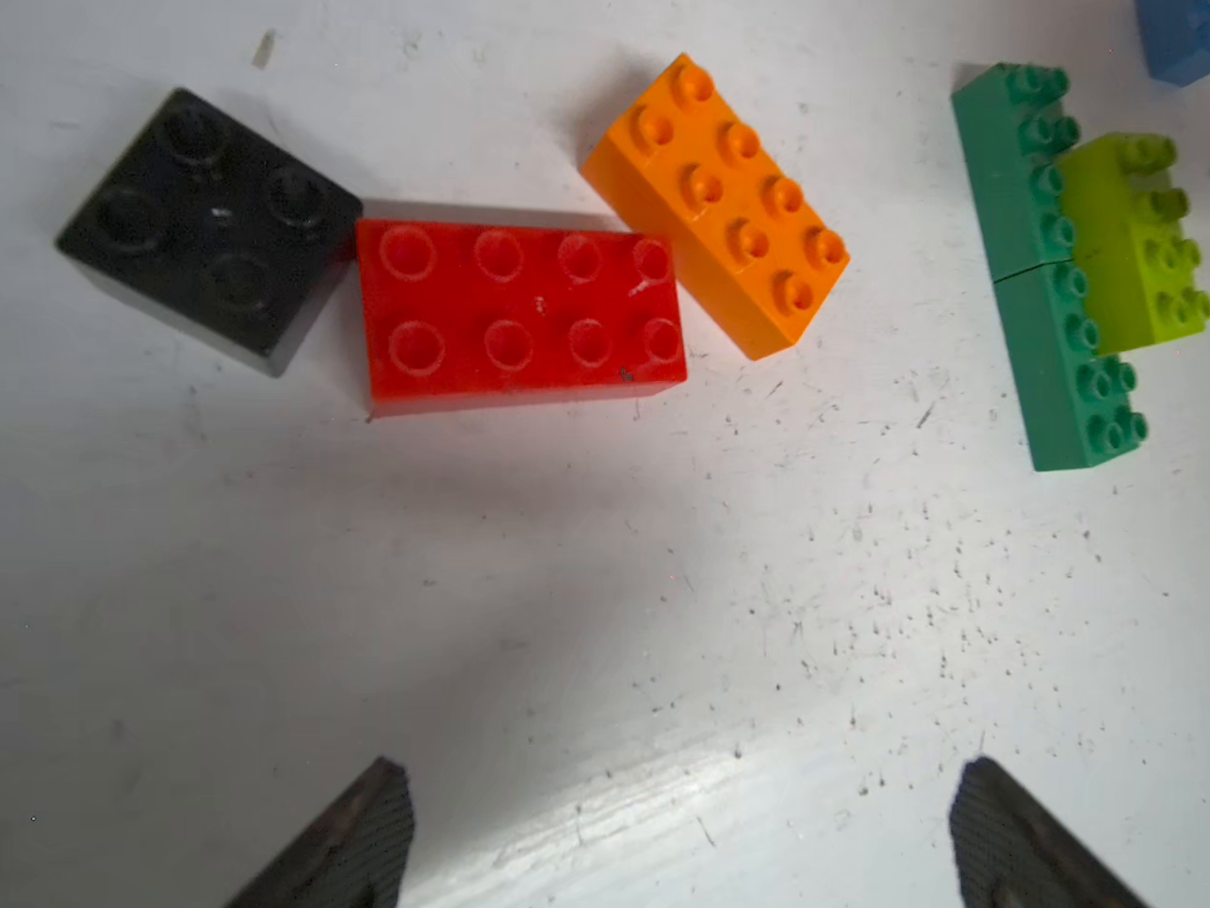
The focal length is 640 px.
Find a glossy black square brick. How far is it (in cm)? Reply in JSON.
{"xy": [209, 227], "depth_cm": 10.3}
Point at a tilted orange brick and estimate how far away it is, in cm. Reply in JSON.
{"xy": [718, 204], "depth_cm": 14.6}
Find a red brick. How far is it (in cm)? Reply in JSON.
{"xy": [523, 312], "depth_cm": 12.6}
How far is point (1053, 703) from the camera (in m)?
0.21
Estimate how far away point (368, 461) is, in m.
0.13
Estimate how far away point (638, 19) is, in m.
0.17
